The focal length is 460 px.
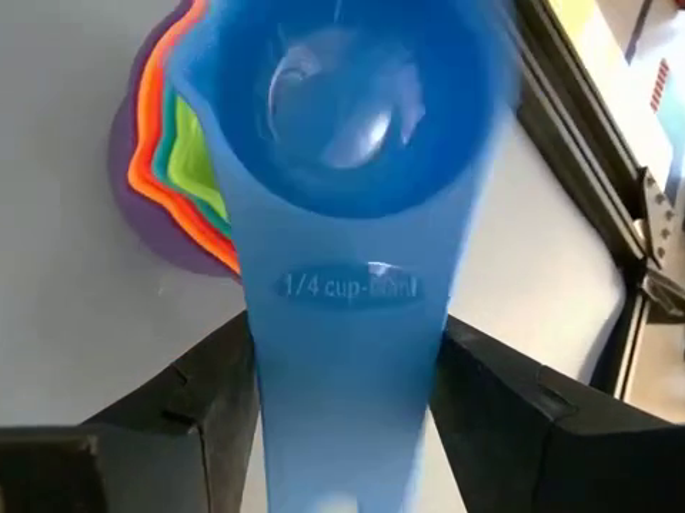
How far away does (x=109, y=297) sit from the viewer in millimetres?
151

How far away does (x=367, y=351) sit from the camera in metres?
0.089

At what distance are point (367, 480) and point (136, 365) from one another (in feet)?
0.306

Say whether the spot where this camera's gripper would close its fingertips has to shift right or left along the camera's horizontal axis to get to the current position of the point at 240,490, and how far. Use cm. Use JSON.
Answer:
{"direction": "left", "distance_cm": 2.1}

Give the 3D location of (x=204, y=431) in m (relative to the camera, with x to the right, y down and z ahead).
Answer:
(-0.019, 0.024, 0.062)

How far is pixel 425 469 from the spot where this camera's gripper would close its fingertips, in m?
0.155

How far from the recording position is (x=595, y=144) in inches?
13.93

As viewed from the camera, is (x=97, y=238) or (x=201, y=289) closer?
(x=97, y=238)

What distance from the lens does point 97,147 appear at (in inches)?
6.03

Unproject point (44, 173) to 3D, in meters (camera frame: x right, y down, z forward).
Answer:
(-0.096, -0.027, 0.143)

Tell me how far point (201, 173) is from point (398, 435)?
0.074m

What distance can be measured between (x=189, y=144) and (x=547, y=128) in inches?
10.75

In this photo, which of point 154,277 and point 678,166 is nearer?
point 154,277

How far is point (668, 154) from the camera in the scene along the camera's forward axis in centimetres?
49.3

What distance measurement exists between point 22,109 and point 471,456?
15.9 cm

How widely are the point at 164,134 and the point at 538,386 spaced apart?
0.309 ft

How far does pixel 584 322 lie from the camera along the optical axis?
33.9 cm

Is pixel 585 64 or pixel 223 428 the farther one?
pixel 585 64

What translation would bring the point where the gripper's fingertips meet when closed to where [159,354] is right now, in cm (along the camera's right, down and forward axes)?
(-6.7, 1.6, 5.0)

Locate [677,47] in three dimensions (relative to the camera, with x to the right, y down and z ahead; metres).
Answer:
(2.045, -1.282, 2.988)

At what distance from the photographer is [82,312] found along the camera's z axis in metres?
0.146

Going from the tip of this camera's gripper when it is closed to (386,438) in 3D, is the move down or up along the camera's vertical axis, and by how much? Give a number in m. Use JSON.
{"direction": "down", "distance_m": 0.020}

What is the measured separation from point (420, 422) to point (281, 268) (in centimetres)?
4.5

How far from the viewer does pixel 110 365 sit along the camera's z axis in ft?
0.491

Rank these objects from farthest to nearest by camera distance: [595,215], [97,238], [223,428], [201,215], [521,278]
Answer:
[595,215]
[521,278]
[97,238]
[201,215]
[223,428]

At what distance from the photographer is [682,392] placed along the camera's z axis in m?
2.585

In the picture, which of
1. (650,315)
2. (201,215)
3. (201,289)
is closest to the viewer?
(201,215)
